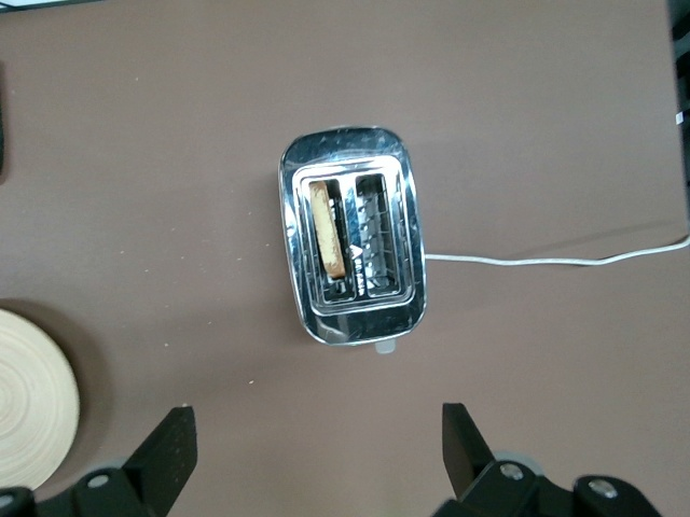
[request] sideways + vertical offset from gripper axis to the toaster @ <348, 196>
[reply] You'd move 1.5 cm to the right and 9.5 cm up.
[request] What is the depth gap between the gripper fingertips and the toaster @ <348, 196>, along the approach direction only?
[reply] Roughly 31.6 cm ahead of the tips.
